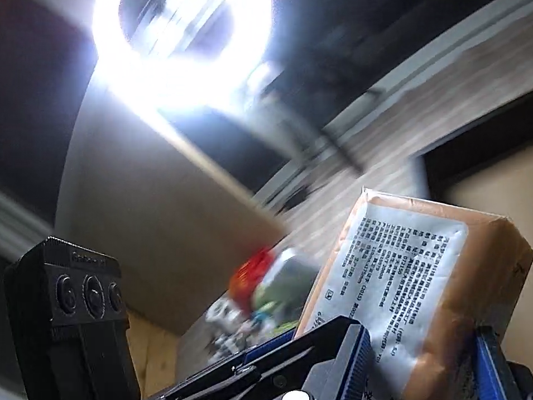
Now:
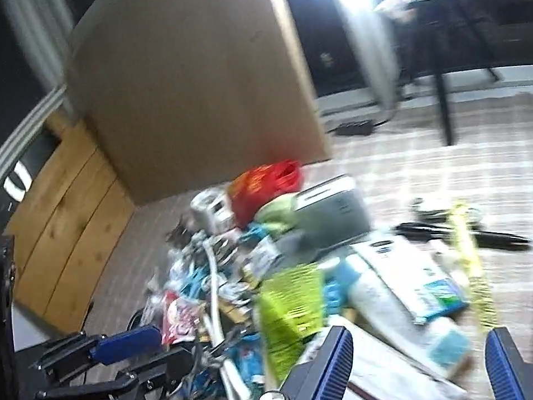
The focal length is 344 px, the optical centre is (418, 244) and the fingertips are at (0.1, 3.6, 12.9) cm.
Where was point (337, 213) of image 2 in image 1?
[294, 279]
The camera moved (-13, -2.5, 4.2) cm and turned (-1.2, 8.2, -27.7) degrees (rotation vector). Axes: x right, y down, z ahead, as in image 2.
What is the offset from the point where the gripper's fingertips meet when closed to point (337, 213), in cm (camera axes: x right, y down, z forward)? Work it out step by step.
Match in image 1: (294, 279)
Lens distortion: too large to triangulate
Estimated depth ~ 33.6 cm
Right of the camera ~ -8.1 cm
Down from the camera ~ -3.1 cm
From the fingertips = (right, down, depth) - fingertips = (-8.1, -3.1, 33.6) - (0.1, 3.6, 12.9) = (-8.2, -6.7, 20.7) cm
Would the fingertips close on that exact spot? no
